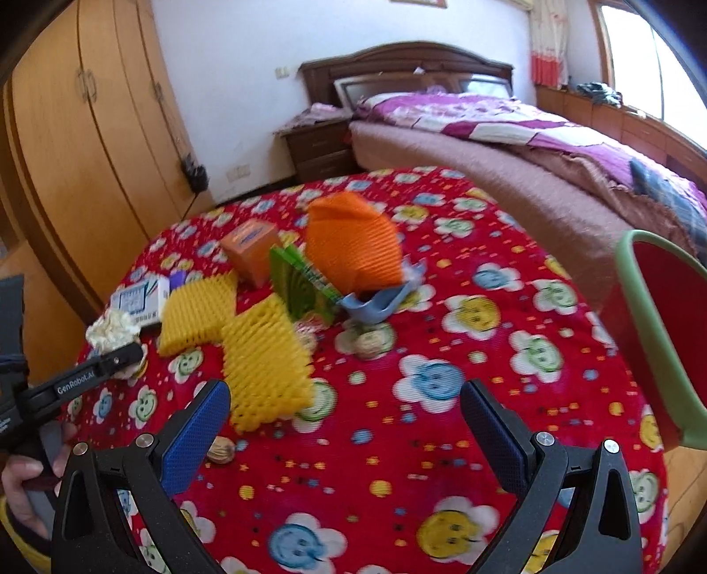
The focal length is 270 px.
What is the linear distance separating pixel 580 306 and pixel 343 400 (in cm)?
18.2

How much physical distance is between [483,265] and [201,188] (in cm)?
170.4

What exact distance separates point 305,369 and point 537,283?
177mm

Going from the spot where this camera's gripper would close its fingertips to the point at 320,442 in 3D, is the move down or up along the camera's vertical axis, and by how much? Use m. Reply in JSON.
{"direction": "down", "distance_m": 0.039}

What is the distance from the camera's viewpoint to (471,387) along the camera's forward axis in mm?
96

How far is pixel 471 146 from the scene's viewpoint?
82.4cm

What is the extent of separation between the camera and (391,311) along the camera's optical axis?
0.597 ft

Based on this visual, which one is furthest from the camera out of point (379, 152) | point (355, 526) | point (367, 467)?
point (379, 152)

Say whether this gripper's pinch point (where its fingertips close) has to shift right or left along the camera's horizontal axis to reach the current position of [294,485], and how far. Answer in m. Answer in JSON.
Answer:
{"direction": "left", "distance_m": 0.029}

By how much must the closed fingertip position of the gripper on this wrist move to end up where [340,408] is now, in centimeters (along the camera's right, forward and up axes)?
(-0.5, 1.6, -2.3)

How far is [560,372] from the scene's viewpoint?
125 mm

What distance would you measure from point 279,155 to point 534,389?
2.098 meters

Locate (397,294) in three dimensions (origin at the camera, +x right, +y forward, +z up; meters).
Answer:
(0.033, 0.183, 0.005)

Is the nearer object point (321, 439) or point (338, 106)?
point (321, 439)

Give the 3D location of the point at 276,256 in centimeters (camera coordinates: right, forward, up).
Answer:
(-5.1, 18.9, 3.3)

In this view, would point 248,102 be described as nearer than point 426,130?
No

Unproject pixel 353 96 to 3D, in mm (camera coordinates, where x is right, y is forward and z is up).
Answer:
(41, 1519, 1439)

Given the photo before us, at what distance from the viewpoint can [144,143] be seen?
0.788 metres

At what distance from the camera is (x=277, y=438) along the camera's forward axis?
0.455ft

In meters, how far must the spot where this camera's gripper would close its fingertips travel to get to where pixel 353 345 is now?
0.045

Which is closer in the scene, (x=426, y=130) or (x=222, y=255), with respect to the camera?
(x=222, y=255)

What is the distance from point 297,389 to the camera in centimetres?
13.0

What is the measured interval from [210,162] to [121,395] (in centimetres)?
198.7

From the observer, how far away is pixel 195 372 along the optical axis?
18.0 cm

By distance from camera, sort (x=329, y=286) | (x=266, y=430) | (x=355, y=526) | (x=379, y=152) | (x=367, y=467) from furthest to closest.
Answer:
(x=379, y=152) > (x=329, y=286) > (x=266, y=430) > (x=367, y=467) > (x=355, y=526)

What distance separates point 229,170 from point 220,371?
2.009m

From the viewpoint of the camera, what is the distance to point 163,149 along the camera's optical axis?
99.8cm
